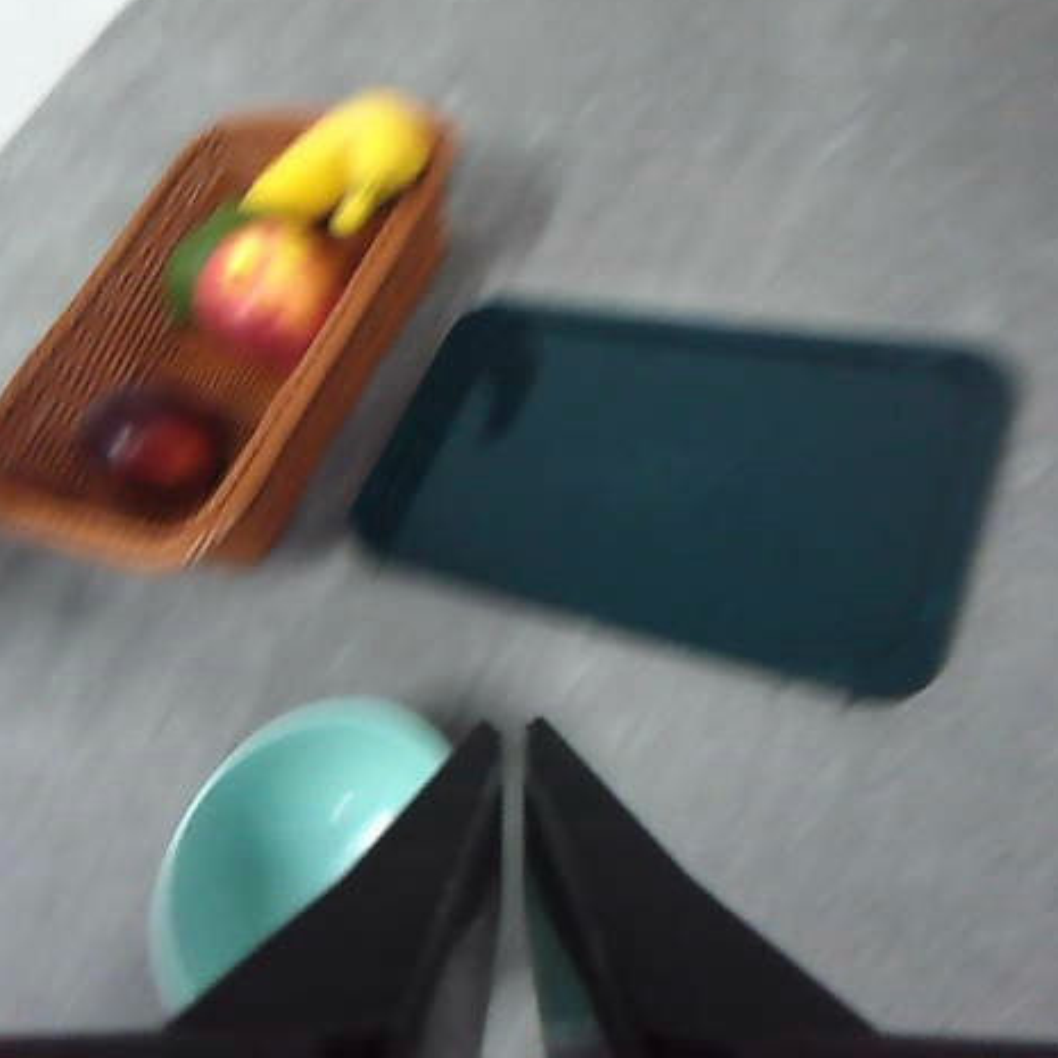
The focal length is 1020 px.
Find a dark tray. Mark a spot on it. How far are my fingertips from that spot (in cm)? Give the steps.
Where the fingertips would meet: pixel (515, 755), depth ~ 12.3 cm
Dark tray: pixel (695, 490), depth ~ 43.3 cm
Forward = object depth - fingertip depth = 43.3 - 12.3 = 31.0 cm
Right of the fingertips ~ 7.8 cm
Down from the fingertips ~ -3.8 cm
Total distance = sqrt(forward**2 + right**2 + down**2) = sqrt(31.0**2 + 7.8**2 + (-3.8)**2) = 32.2 cm
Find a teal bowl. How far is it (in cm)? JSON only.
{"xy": [274, 840], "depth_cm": 39.2}
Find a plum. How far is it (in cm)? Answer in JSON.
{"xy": [153, 444], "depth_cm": 50.0}
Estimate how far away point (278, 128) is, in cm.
59.2
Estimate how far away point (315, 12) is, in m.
0.778
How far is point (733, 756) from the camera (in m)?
0.372
